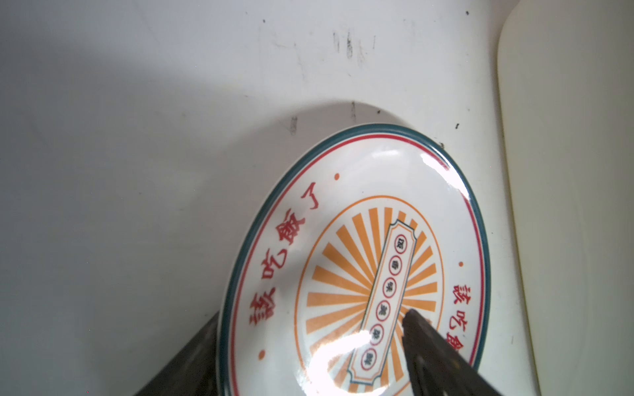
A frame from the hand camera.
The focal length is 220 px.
Point (184, 122) nearer to the lens than point (450, 310)?
yes

Point (166, 233) nearer to the lens than point (320, 341)?
yes

Point (85, 110) nearer to the lens than point (563, 353)?
yes

